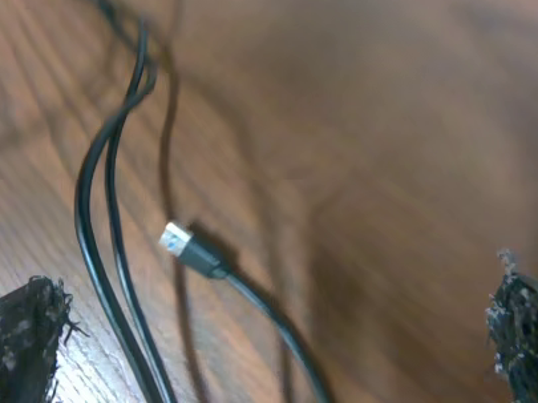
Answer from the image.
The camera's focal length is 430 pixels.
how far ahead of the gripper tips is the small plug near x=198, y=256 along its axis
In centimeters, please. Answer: Estimated 9.6 centimeters.
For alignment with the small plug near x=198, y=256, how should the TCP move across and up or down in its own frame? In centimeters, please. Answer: Go 3.3 centimeters to the left and 5.5 centimeters down.
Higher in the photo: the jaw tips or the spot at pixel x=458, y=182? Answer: The spot at pixel x=458, y=182 is higher in the photo.
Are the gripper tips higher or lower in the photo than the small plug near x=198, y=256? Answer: In the photo, the gripper tips appear lower than the small plug near x=198, y=256.
